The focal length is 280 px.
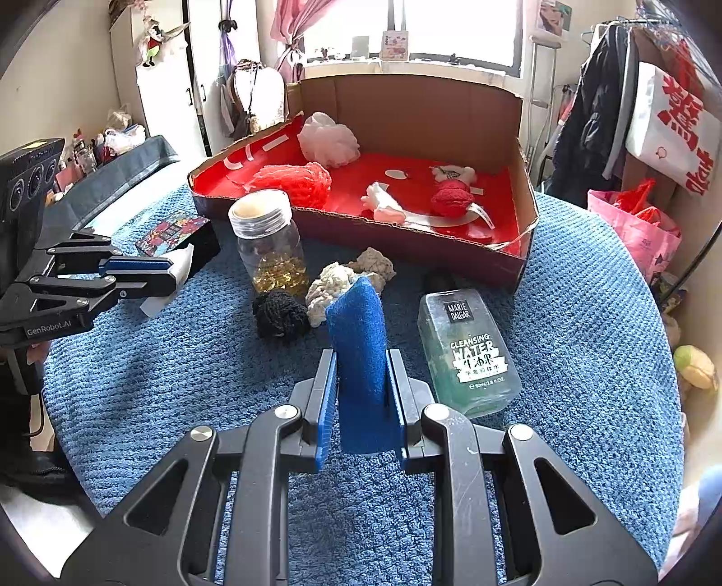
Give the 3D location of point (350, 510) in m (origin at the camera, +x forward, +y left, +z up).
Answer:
(0.108, 0.004, -0.112)

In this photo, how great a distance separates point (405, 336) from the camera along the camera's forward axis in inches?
7.33

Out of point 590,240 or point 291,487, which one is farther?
point 590,240

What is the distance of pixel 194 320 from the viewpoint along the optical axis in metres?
0.198

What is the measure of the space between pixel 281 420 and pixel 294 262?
0.137 m

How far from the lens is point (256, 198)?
0.171m

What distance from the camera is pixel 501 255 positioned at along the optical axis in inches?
6.90

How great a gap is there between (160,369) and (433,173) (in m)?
0.391

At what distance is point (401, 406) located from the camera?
0.084 meters

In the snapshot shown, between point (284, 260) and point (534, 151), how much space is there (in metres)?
1.765

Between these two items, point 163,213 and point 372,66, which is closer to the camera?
point 163,213

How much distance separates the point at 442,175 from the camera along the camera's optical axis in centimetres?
33.8

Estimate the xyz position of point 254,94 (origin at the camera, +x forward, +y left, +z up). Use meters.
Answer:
(1.418, 0.682, 1.269)

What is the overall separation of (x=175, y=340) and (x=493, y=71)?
75.07 inches

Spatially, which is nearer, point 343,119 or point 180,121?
point 343,119

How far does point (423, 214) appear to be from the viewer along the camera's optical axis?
0.282 m

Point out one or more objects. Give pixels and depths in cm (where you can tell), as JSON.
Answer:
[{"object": "blue sponge", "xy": [361, 342], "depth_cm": 11.3}, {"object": "black scrunchie", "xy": [280, 313], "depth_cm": 16.9}, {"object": "cleansing water bottle", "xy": [467, 349]}, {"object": "glass jar", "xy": [269, 243]}, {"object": "cream scrunchie", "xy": [332, 288], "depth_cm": 17.0}]

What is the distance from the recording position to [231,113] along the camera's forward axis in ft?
4.699
